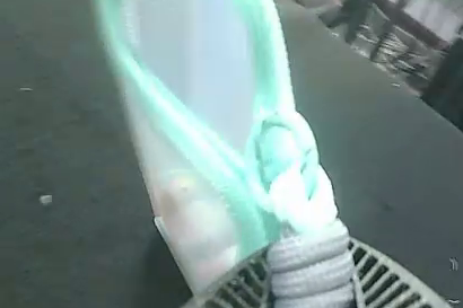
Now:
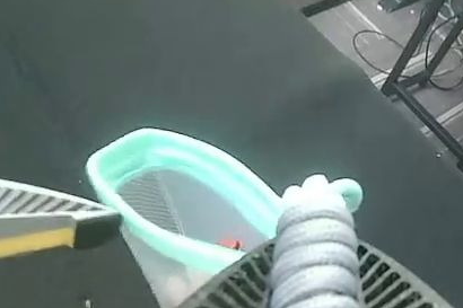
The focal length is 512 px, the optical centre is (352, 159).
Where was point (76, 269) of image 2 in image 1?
[29, 166]
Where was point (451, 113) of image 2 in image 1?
hidden
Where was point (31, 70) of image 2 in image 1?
out of view
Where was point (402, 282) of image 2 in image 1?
on the gripper
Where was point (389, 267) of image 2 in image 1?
on the gripper
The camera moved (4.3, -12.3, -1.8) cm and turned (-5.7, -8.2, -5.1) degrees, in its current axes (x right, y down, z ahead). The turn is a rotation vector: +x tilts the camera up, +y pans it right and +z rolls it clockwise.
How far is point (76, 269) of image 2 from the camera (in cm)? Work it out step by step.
Match in image 1: (29, 166)
Lens distortion: small
Without the rotation = (29, 166) rotated by (5.7, 8.2, 5.1) degrees = (125, 93)
Disparity in y = 93 − 269 = -176 px
Pixels from centre = 93 − 159 = -66 px
Depth = (focal length × move down − pixels from centre × move ahead) / disparity = (512 × (-12.3) − (-66) × (-1.8)) / (-176) = (-6297.6 − 118.8) / (-176) = -6416.4 / (-176) = 36.5 cm
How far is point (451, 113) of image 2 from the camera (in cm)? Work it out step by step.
Match in image 1: hidden, so can't triangulate
Estimated depth ≈ 182.4 cm
